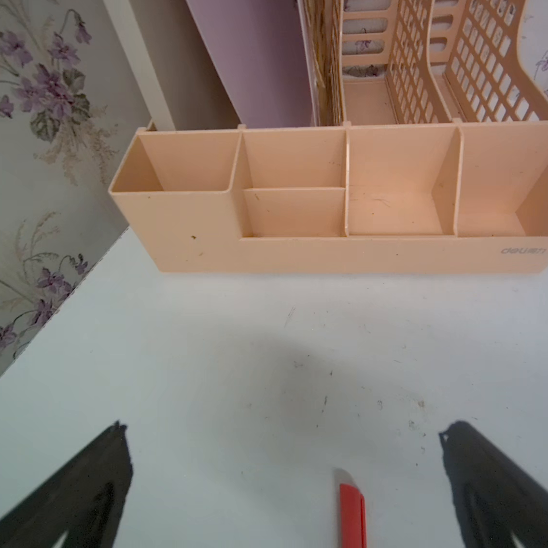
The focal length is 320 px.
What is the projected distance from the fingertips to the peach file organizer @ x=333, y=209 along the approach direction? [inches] 7.2 inches
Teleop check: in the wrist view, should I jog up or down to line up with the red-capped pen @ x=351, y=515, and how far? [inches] down 4.5 inches
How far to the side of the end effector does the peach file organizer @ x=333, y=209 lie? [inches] right 1.3 inches
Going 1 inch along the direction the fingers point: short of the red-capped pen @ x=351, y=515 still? yep
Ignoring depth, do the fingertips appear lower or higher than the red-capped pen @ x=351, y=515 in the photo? higher
